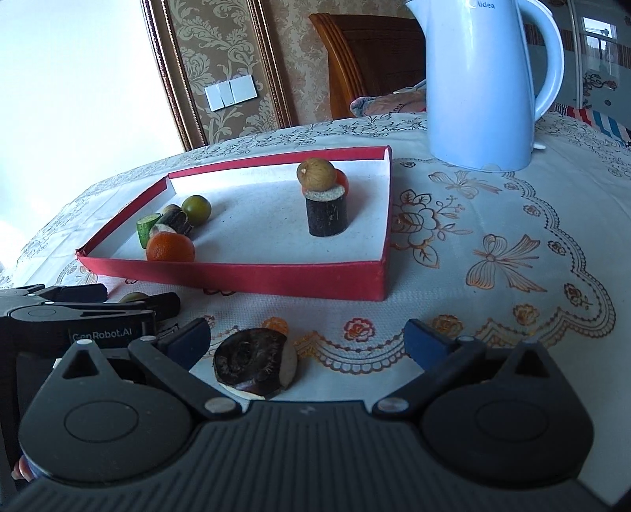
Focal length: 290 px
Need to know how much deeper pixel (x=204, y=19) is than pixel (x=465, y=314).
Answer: 54.7 cm.
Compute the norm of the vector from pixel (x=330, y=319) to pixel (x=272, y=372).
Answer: 5.8 cm.
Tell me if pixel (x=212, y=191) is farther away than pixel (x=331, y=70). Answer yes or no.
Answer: No.
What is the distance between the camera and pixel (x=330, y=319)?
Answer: 17.4 cm.
